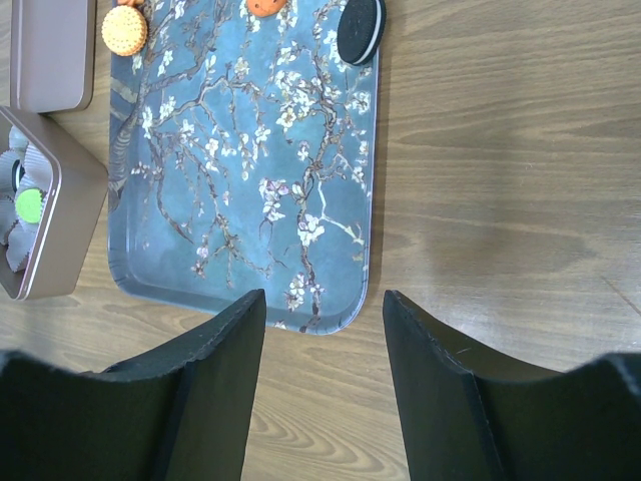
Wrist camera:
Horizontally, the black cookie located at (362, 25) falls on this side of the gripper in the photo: right
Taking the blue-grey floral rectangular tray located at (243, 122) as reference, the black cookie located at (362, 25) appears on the right side in the photo.
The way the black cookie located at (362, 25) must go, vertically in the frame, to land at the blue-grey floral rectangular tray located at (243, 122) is down.
